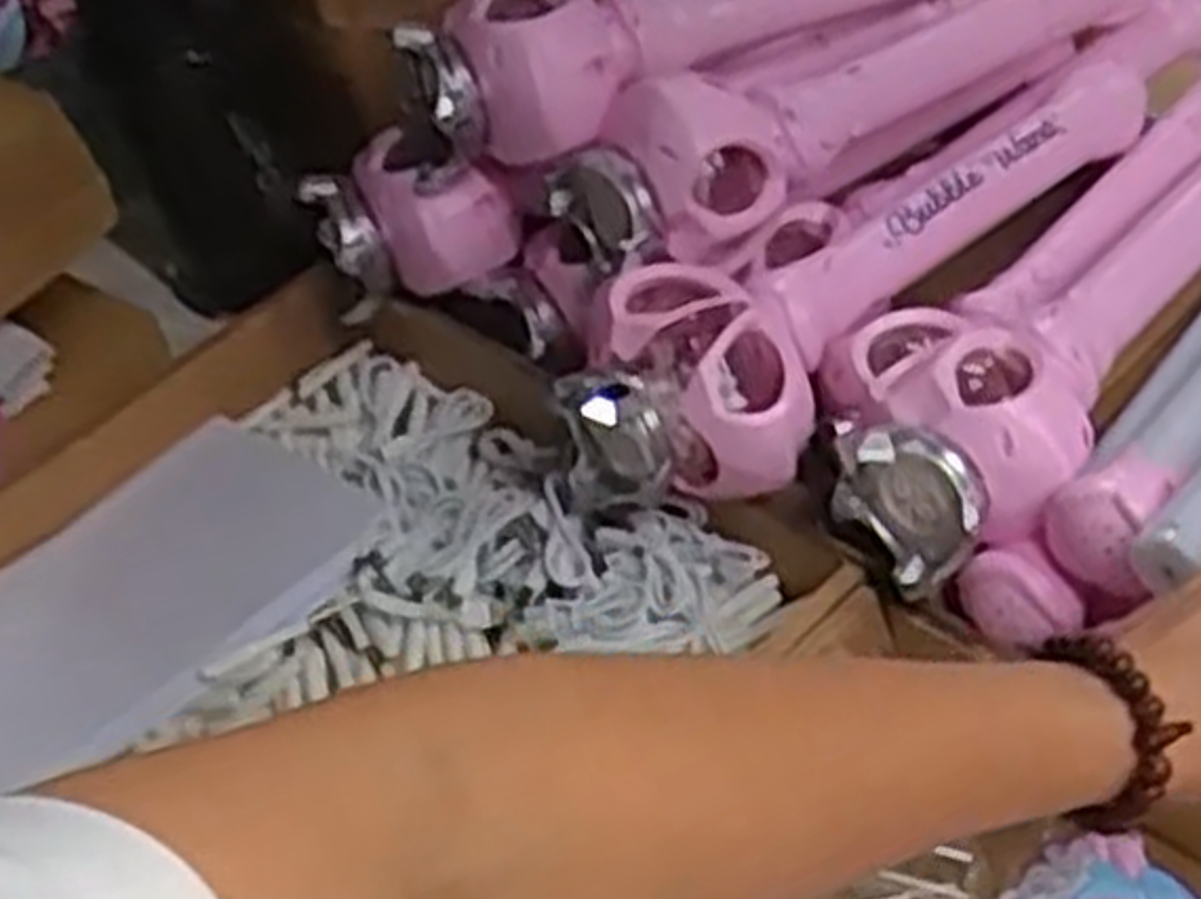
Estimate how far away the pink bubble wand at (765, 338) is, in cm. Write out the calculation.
Endpoints: (568, 396), (1142, 127)
Actual size ≈ 30.7 cm
Size in the image = √((1142 − 568)² + (396 − 127)²) = 634 px
Focal length ≈ 1590 px
Distance = focal length × actual size ÷ size in the image = 1590 × 30.7 ÷ 634 = 77.0 cm
